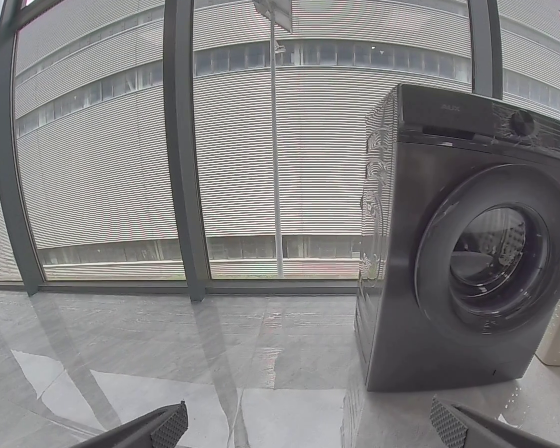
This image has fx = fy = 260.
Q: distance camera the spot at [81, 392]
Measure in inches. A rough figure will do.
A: around 26 in
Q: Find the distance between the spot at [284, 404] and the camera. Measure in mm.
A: around 648 mm
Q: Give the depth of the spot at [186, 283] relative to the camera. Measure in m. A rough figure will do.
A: around 1.42 m
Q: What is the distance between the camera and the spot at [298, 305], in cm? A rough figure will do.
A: around 123 cm
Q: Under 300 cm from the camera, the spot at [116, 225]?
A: yes
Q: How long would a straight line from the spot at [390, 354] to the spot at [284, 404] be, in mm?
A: around 348 mm
